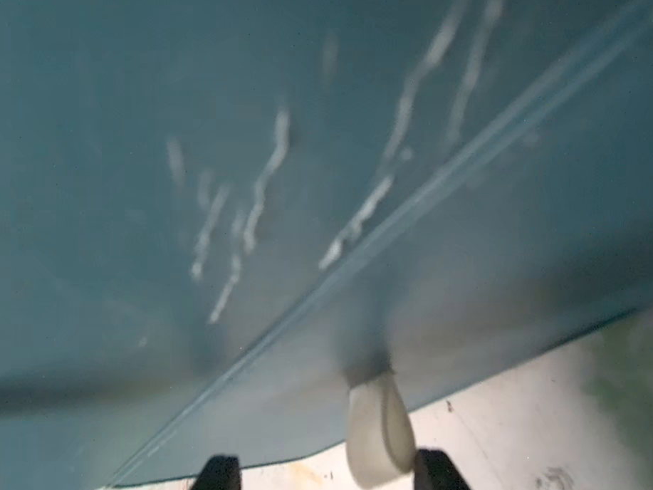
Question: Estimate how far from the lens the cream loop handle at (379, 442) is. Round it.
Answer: 10 centimeters.

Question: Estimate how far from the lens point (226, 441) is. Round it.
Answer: 13 centimeters.

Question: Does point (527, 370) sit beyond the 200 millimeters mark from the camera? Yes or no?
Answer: No.

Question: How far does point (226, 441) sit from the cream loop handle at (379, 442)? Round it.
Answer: 5 centimeters.

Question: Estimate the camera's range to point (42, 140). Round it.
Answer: 4 centimeters.

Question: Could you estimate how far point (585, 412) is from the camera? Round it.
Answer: 11 centimeters.

